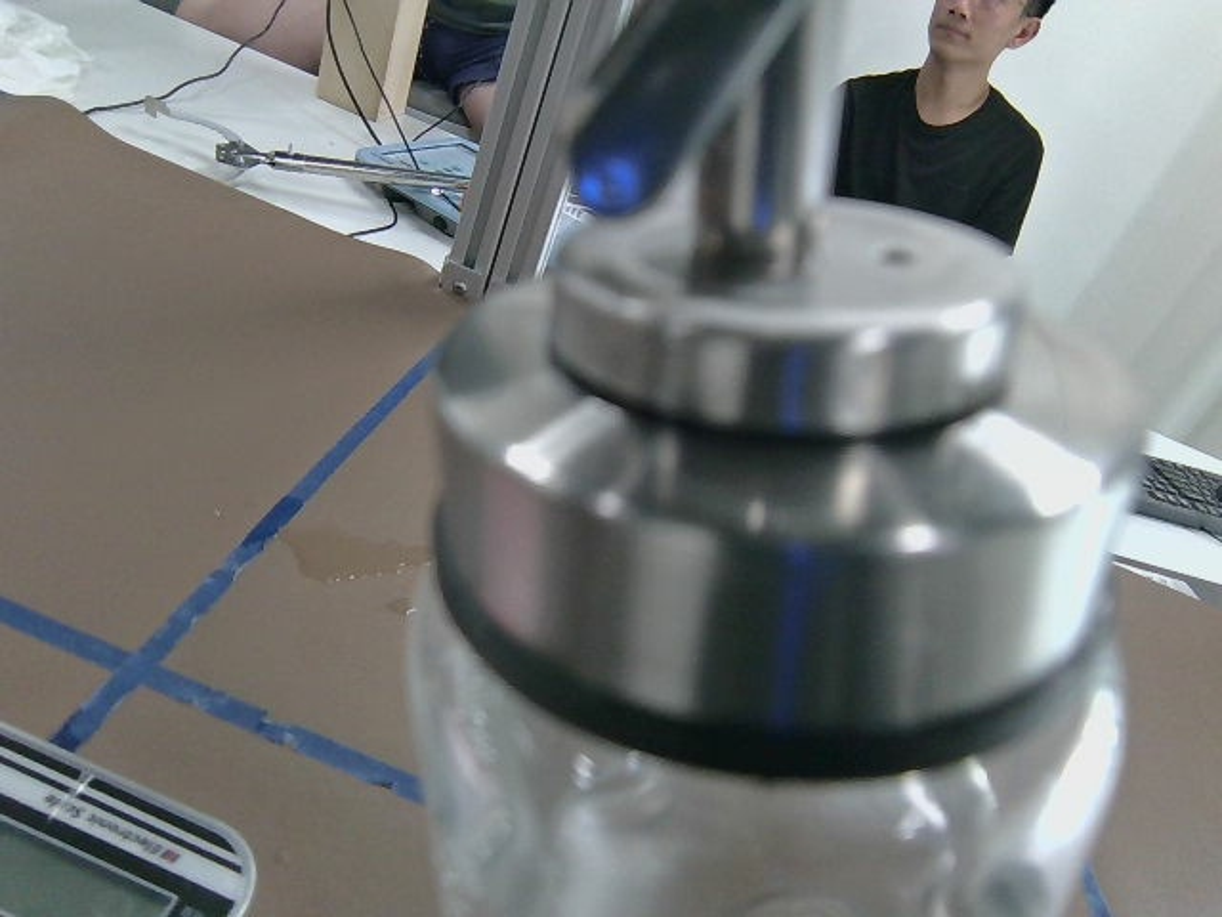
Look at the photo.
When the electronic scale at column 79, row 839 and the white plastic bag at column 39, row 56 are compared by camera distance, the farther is the white plastic bag.
